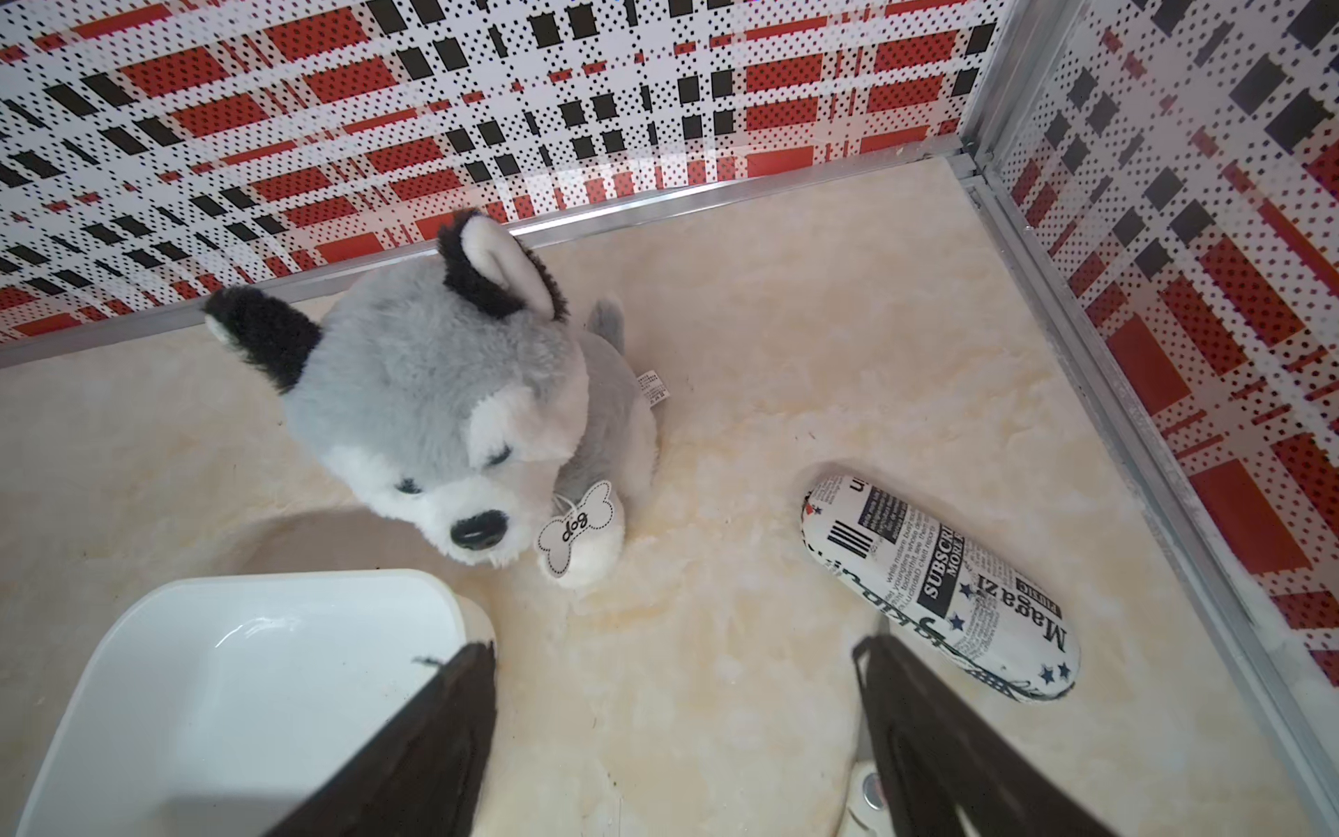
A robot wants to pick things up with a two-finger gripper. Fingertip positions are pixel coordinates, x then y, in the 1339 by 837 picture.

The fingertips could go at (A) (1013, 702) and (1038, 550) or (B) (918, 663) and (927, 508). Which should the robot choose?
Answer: B

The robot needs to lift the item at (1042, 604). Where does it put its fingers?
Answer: [[891, 644], [951, 517]]

